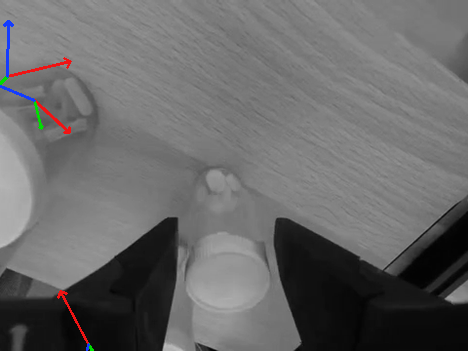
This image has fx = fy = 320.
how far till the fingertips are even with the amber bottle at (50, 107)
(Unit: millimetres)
30 mm.
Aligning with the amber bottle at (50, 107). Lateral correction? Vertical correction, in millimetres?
70 mm left and 37 mm up.
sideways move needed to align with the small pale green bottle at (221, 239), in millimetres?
4 mm left.
